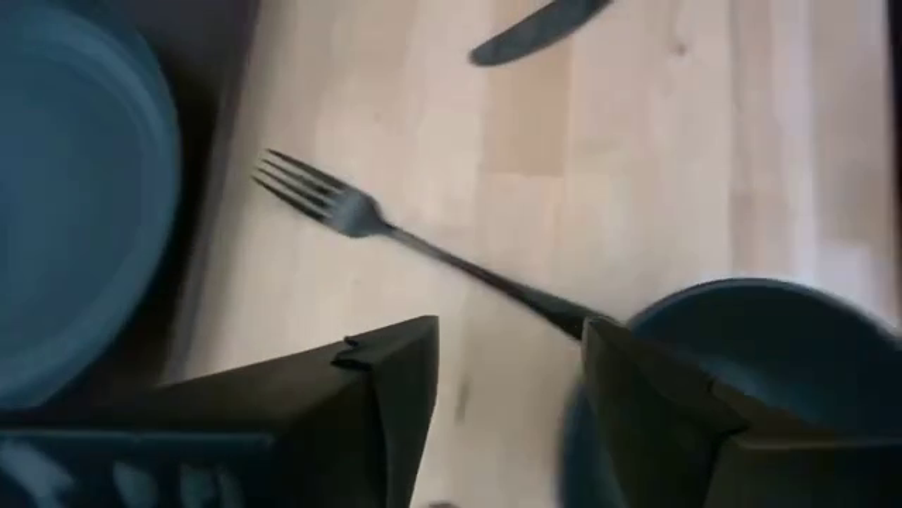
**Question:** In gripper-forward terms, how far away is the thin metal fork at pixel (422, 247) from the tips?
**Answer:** 13.8 cm.

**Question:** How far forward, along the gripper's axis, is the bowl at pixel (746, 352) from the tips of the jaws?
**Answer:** 8.4 cm.

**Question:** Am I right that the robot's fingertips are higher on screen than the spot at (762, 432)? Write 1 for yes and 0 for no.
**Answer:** 1.

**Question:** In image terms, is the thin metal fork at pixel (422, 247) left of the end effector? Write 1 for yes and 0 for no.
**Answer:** 1

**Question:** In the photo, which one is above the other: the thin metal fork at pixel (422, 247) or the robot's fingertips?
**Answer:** The thin metal fork at pixel (422, 247).

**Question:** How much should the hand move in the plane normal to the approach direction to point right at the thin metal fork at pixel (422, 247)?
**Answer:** Left: 2.8 cm / down: 2.3 cm.

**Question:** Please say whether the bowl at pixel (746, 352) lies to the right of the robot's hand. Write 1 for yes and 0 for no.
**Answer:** 1

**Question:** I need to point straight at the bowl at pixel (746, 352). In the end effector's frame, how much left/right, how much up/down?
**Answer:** Right: 12.3 cm / down: 5.6 cm.

